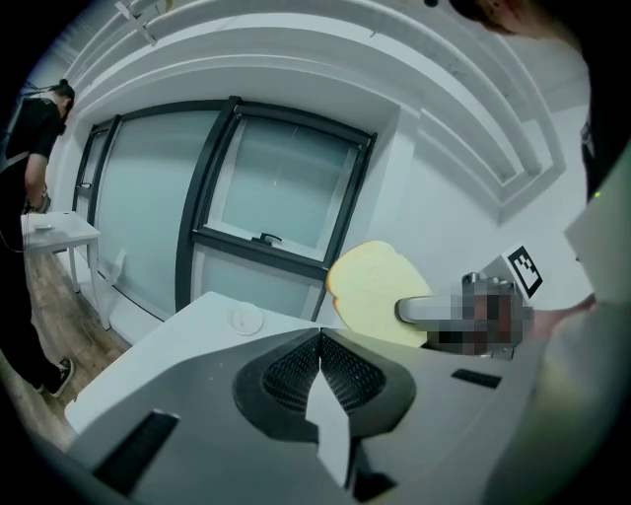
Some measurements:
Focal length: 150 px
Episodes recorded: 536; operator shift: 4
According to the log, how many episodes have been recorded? 536 episodes
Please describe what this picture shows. The picture shows a fisheye view of a white room with dark-framed frosted windows, in which a yellow, bread-shaped item is held near a white table while a person in dark clothing stands at another table on the left.
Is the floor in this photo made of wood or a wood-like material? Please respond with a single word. Yes
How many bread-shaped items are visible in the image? There is one bread-shaped item in the image.
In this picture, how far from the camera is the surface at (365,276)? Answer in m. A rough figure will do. 0.16 m or so.
